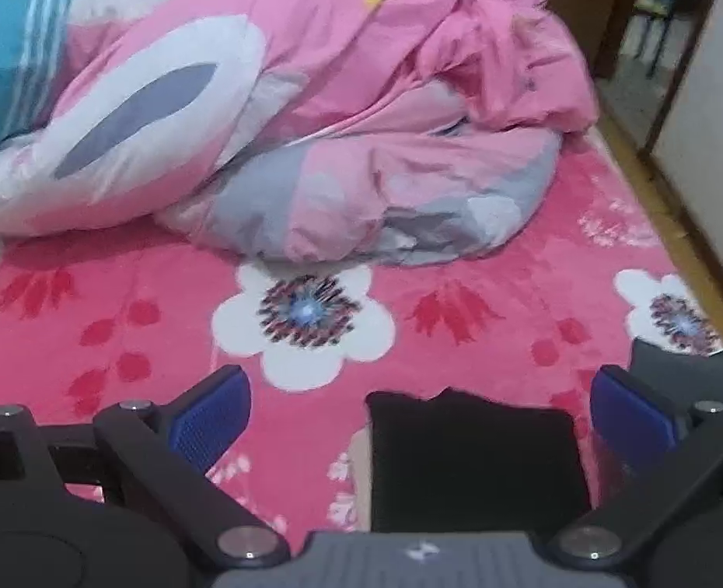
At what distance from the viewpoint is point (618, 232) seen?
0.970 metres

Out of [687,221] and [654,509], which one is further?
[687,221]

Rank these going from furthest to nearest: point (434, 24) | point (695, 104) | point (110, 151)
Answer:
point (695, 104), point (434, 24), point (110, 151)

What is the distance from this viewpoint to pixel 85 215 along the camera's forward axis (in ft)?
2.426

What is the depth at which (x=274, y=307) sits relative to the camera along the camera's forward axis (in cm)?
77.9

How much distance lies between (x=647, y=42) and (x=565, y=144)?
2.567 meters

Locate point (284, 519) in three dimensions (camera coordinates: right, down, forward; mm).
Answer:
(-84, 239, 577)

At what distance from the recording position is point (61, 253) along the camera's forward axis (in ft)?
2.600

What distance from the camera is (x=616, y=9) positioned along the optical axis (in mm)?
2411

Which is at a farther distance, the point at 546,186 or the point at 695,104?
the point at 695,104

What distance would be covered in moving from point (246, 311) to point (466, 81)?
1.962 ft

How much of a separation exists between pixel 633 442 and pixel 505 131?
991 mm

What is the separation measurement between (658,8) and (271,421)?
3.061 metres

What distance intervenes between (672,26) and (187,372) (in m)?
3.226

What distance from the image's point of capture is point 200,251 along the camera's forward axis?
2.724 ft

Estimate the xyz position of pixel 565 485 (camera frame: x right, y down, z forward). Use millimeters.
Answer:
(207, 204, 554)

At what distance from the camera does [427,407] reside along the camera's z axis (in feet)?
1.993

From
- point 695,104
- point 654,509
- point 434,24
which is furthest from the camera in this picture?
point 695,104

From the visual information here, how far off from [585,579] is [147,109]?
76.4 centimetres

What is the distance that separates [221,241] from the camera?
807mm

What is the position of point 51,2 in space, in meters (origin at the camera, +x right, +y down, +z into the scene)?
(-0.492, -0.428, 0.715)

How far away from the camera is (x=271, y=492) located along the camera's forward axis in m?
0.599

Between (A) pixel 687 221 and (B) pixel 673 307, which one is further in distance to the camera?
(A) pixel 687 221
